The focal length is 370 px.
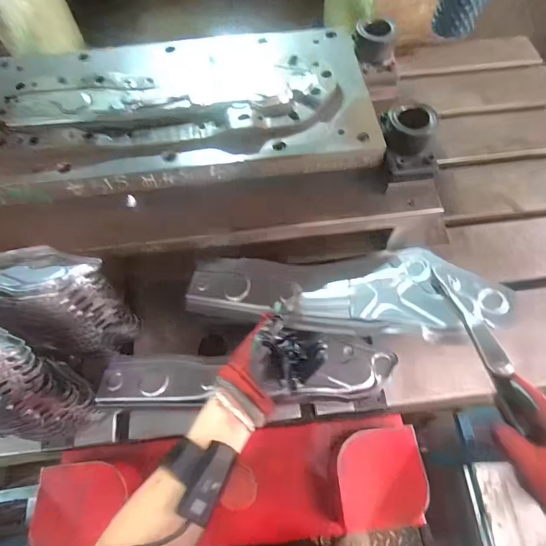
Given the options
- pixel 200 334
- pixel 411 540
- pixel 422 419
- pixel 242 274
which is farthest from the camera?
pixel 422 419

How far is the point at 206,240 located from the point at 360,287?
24.6cm

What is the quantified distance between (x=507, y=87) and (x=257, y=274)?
81.9 centimetres

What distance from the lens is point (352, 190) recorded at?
1.909 feet

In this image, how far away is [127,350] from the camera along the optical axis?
26.78 inches

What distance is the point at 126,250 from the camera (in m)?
0.579

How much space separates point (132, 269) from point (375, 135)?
43.0 centimetres

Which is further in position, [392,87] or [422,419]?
[422,419]

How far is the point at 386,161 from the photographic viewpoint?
574 mm

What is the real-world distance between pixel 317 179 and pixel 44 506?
1.925ft

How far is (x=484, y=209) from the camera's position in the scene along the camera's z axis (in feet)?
2.526

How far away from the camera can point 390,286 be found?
50.2cm

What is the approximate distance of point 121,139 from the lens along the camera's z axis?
0.543 m

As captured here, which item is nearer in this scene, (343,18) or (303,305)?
(303,305)

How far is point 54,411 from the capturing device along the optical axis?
500 mm

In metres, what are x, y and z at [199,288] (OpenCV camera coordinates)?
(-0.115, 0.024, 0.582)

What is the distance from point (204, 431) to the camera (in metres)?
0.417

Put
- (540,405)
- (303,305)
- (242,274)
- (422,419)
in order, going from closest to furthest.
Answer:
(540,405) < (303,305) < (242,274) < (422,419)

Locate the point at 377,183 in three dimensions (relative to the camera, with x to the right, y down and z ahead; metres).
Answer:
(0.163, -0.140, 0.581)

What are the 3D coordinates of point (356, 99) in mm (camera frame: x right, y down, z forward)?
(130, -269, 578)

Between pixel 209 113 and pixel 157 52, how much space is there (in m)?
0.203

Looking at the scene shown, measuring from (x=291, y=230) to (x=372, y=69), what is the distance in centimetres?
32.9

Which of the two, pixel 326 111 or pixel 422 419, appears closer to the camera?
pixel 326 111
